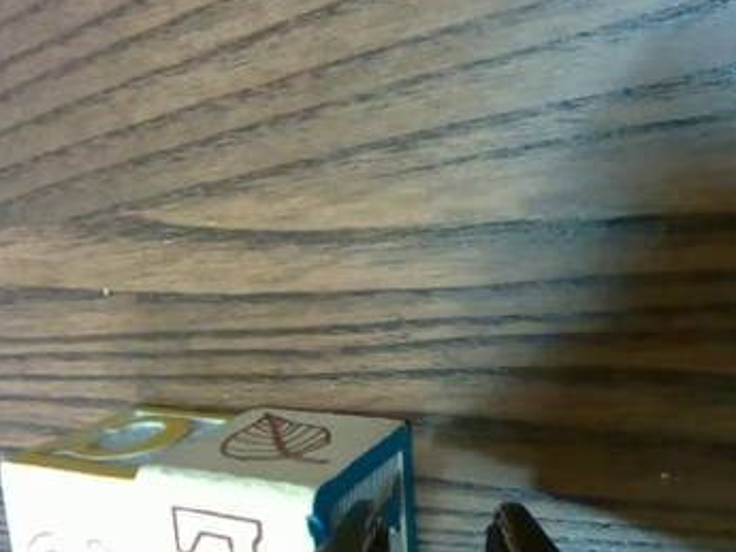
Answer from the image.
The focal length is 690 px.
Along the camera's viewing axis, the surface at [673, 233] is 91 mm out.
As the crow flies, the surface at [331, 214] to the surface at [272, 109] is 21 mm.
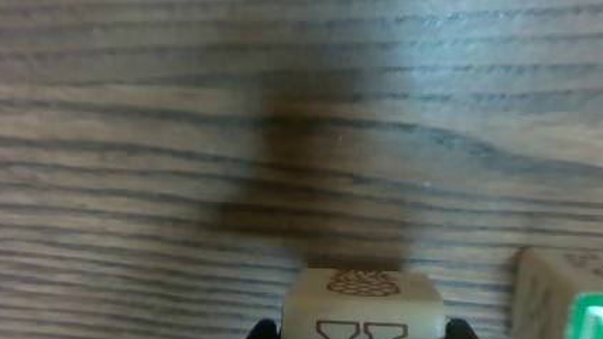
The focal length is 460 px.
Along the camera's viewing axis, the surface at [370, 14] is 113 mm out.
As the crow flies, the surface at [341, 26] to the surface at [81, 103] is 68 mm.
